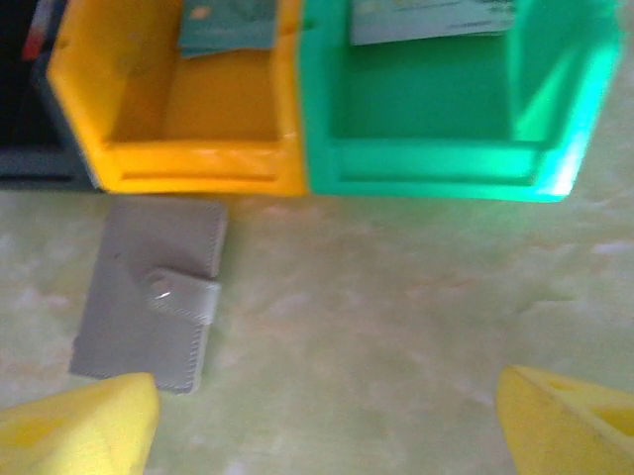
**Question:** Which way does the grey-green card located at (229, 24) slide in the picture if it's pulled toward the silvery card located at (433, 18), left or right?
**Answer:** right

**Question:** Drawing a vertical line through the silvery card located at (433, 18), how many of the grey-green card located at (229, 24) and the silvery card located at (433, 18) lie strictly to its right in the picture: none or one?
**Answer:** none

